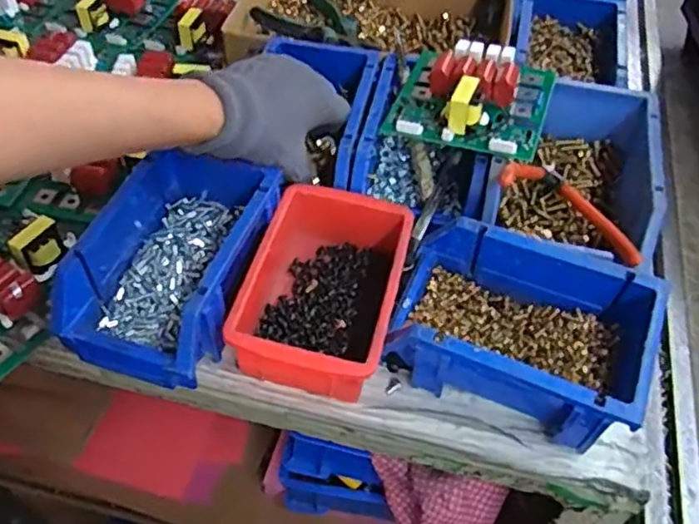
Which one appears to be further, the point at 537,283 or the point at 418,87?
the point at 418,87

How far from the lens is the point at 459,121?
0.469 m

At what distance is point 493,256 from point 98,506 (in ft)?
1.924

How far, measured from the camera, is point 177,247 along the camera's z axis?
1.546ft

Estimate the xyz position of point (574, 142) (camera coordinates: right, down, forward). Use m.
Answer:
(0.198, -0.105, 0.555)

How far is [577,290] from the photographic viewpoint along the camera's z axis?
0.424 meters

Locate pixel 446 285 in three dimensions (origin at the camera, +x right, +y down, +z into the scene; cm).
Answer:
(7.0, 1.7, 45.4)

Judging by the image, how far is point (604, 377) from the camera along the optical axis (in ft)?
1.314

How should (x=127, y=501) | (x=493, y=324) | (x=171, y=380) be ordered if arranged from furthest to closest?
(x=127, y=501) → (x=493, y=324) → (x=171, y=380)

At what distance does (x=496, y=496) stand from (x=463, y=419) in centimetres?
19.9

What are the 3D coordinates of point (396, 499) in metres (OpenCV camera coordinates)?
(0.043, 0.219, 0.582)

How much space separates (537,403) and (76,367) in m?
0.322

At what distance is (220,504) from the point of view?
720 mm

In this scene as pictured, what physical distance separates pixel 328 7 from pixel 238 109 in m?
0.318

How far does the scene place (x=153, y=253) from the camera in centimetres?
46.5

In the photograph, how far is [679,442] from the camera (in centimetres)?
44.2

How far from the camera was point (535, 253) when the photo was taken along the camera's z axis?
41.6 cm

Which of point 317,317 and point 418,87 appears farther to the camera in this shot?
point 418,87

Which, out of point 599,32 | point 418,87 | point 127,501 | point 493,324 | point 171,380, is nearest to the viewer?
point 171,380

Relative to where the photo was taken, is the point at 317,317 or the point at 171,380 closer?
the point at 171,380

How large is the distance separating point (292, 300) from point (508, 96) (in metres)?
0.231

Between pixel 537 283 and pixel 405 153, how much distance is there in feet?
0.546

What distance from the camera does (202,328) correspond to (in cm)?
39.0
